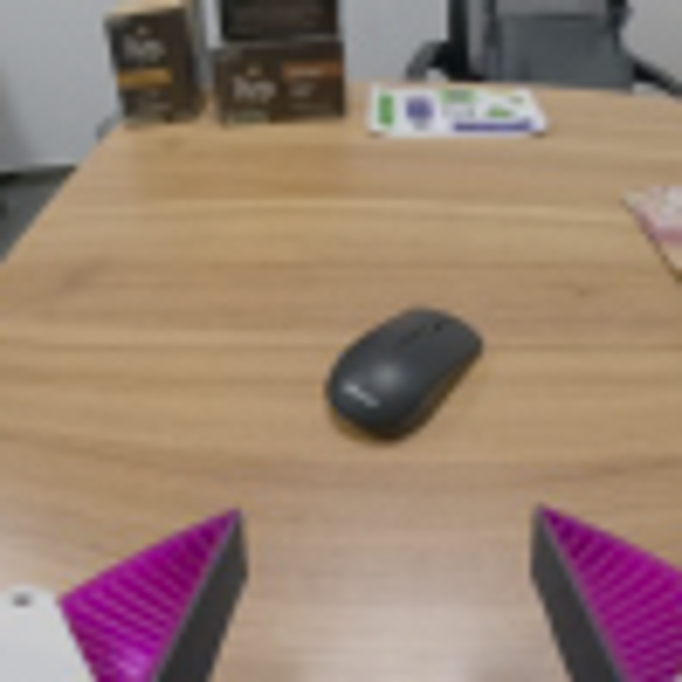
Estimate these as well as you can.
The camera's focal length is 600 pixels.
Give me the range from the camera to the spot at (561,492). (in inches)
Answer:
Approximately 12.0in
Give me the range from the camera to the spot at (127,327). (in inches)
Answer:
Approximately 16.6in
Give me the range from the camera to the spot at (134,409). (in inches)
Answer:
Approximately 14.4in
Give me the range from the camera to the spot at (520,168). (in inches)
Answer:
Approximately 21.7in
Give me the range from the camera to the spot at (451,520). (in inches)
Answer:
Approximately 11.9in
